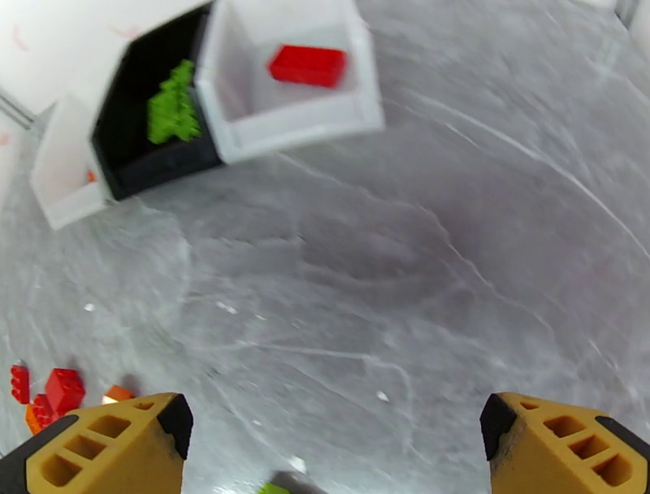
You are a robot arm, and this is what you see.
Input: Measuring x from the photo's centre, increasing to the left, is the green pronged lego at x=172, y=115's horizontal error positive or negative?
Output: Positive
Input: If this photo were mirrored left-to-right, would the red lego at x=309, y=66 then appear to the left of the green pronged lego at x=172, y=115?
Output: Yes
